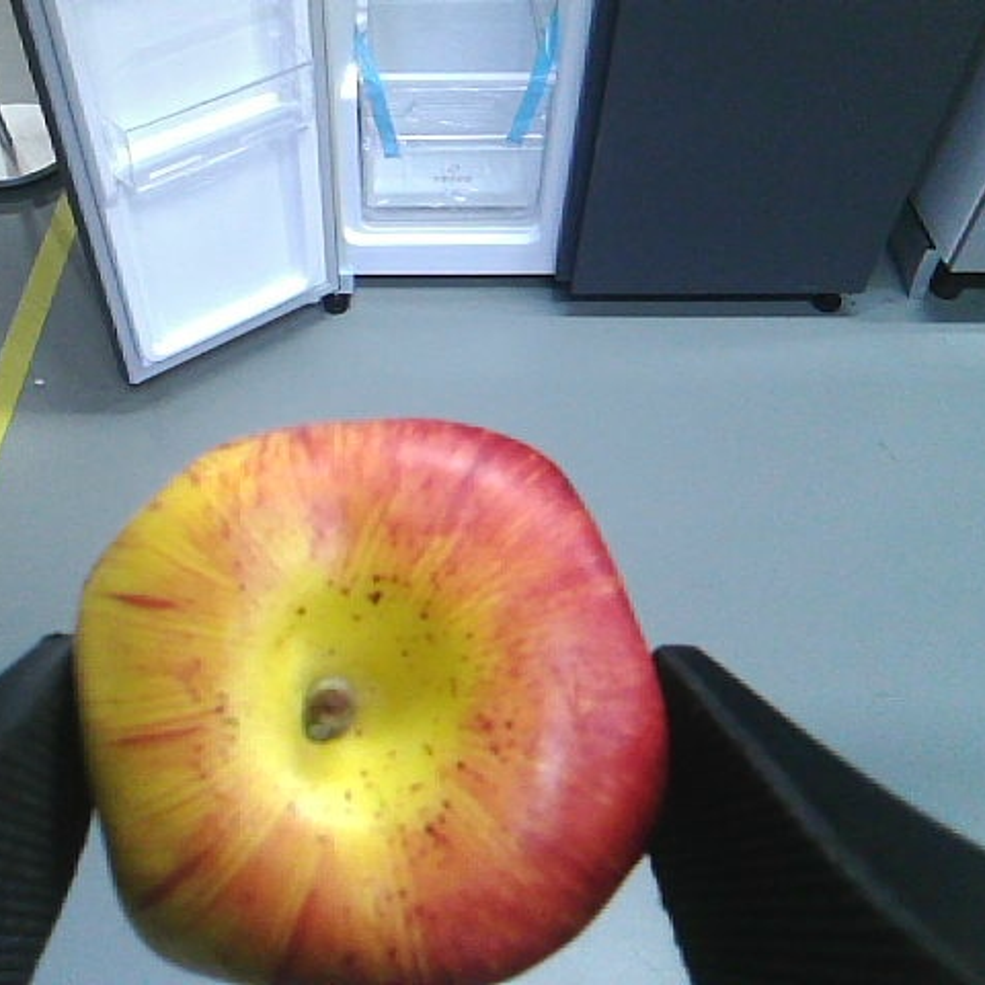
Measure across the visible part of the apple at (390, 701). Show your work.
Actual span ~ 6.0 cm
Edge pixels: (81, 701), (661, 701)
Span in pixels = 661 - 81 = 580 px
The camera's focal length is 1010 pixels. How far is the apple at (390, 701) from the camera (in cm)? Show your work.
Depth = focal length * actual span / span in pixels = 1010 * 6.0 / 580 = 10.4 cm
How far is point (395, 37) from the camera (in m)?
1.714
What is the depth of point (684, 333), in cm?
165.0
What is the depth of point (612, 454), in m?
1.484
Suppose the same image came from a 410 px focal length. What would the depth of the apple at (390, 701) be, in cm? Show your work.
Depth = focal length * actual span / span in pixels = 410 * 6.0 / 580 = 4.2 cm
